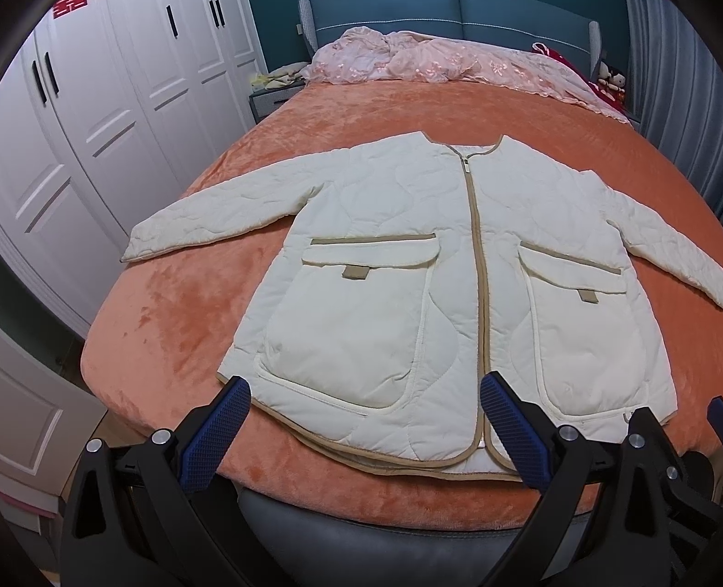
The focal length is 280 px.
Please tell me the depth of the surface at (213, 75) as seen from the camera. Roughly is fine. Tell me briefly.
Maybe 1.10 meters.
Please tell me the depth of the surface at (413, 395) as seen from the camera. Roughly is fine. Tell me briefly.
Maybe 0.21 meters.
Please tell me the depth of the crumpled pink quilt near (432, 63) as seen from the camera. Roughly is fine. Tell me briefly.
Maybe 0.96 meters.
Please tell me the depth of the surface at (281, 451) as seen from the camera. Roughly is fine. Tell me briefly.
Maybe 0.22 meters.
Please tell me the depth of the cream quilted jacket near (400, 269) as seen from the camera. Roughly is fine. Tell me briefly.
Maybe 0.30 meters.
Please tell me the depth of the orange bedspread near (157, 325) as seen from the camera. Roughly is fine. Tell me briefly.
Maybe 0.32 meters.
